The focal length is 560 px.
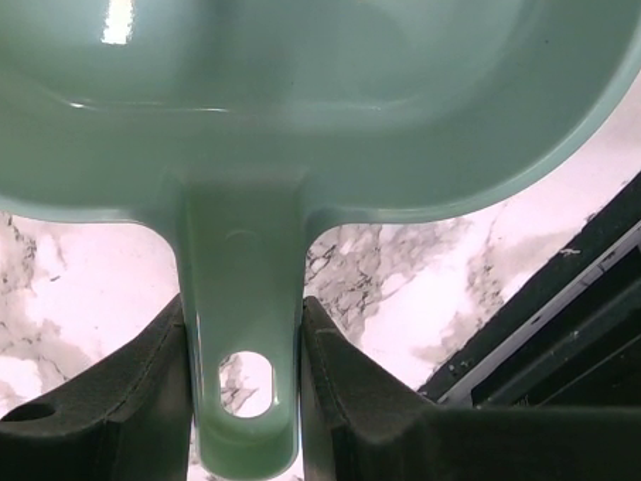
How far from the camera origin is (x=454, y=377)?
0.29 m

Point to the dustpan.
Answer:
[239, 45]

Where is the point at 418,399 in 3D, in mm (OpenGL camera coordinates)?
(14, -23, -82)

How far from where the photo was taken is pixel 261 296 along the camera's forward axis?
118mm

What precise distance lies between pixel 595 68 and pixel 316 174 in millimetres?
54

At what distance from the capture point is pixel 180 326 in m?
0.12

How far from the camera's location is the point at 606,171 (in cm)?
16.2

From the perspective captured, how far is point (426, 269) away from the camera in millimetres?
195

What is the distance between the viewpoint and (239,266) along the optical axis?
0.11 metres

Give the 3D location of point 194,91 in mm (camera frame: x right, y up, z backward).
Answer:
(-29, 34, -123)

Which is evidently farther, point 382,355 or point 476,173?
point 382,355

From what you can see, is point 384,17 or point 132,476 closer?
point 132,476

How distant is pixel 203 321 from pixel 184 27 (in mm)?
64

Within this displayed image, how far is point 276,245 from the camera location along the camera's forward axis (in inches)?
4.44

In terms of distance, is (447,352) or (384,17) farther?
(447,352)

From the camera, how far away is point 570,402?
10.09 inches

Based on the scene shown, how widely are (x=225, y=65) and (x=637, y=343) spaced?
0.19 m

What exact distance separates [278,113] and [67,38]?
0.05 meters
